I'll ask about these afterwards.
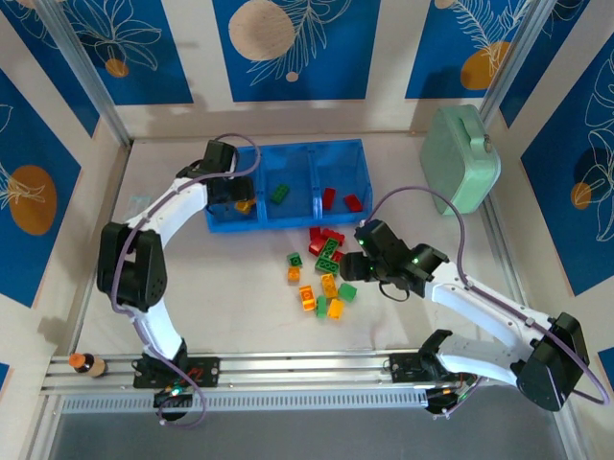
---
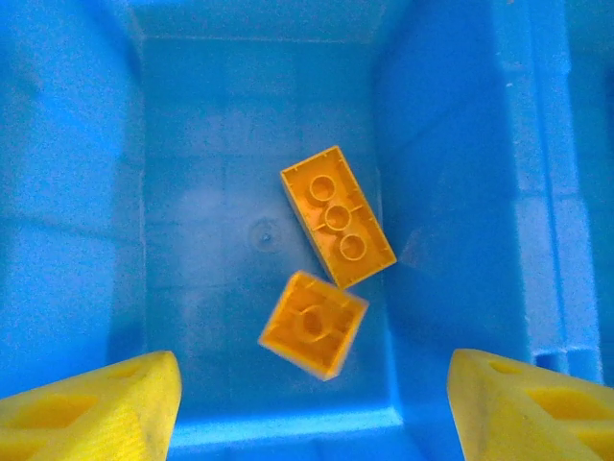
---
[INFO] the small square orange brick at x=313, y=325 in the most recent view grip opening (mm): 34
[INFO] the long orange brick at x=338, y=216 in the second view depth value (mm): 176
